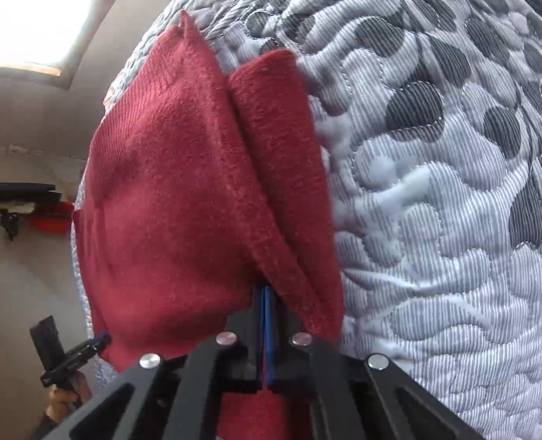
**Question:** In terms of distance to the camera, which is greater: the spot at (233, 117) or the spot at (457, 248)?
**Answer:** The spot at (233, 117).

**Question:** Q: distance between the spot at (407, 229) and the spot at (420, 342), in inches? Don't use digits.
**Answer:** Two inches.

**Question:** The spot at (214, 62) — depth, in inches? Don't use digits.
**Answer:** Four inches.

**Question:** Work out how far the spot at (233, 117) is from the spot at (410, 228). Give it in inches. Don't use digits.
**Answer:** Three inches.

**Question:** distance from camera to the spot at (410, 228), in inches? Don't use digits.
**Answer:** Three inches.

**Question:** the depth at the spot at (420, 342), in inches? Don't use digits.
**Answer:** Three inches.

